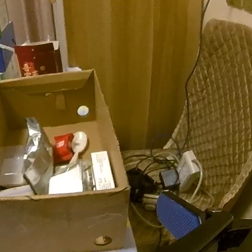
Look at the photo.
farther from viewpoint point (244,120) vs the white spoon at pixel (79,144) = point (244,120)
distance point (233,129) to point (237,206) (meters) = 0.300
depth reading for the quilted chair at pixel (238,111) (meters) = 0.701
